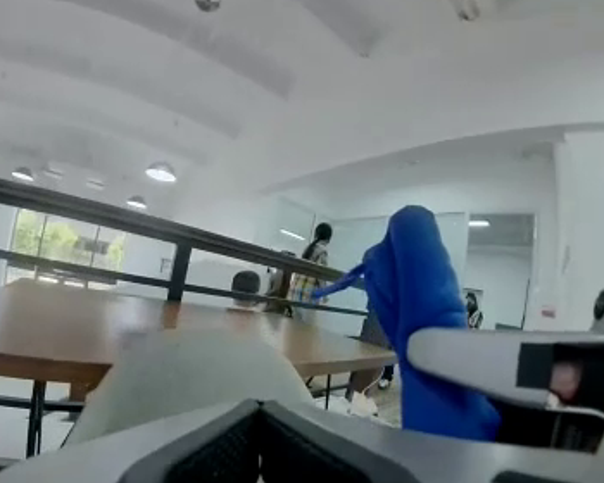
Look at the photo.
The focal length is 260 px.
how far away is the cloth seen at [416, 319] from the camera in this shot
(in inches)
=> ~5.6 in
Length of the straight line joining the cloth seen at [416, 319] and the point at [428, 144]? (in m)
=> ~2.225 m
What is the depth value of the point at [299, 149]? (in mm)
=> ~3199 mm
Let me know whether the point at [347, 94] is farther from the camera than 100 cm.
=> yes
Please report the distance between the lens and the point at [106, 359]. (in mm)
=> ~231 mm
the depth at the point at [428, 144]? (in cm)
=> ~198.8 cm
